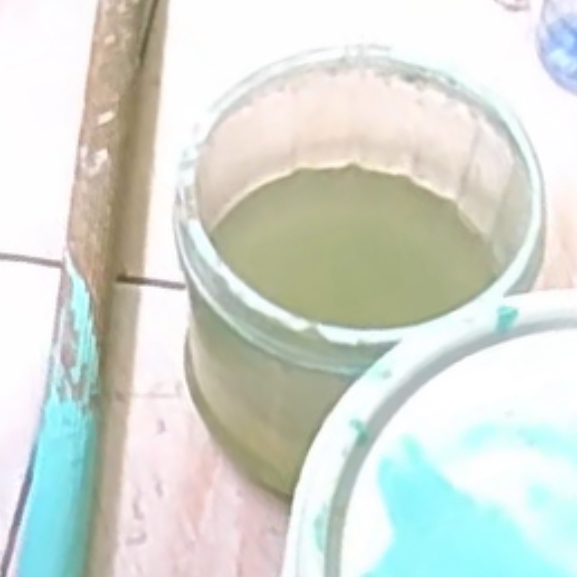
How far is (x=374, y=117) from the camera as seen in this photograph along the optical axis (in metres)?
0.568

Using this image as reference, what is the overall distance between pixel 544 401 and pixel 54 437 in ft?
0.794

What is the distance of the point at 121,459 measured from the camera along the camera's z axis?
58.8cm

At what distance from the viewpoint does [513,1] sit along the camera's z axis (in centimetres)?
74.5

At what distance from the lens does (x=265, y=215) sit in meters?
0.617

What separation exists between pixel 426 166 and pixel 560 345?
0.608 ft

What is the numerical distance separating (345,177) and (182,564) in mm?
186

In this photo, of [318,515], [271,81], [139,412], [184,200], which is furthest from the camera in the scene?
[139,412]

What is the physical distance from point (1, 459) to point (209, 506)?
0.093 m

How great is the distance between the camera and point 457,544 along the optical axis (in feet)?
1.233

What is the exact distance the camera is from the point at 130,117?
0.672 metres

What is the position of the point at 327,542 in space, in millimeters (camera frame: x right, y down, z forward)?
(11, 71, 378)

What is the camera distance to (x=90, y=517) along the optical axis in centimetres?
56.0

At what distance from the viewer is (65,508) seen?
0.550 metres

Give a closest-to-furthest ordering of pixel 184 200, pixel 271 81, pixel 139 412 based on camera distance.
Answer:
pixel 184 200, pixel 271 81, pixel 139 412

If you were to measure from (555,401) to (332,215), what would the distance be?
231mm

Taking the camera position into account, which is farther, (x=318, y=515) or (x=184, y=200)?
(x=184, y=200)

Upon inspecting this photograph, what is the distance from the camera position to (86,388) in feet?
1.921

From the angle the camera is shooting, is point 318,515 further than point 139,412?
No

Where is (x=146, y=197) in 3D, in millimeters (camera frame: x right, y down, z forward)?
(-70, -45, 662)

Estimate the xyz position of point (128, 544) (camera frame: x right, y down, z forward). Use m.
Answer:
(-0.068, 0.109, 0.573)

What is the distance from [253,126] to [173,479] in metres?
0.156
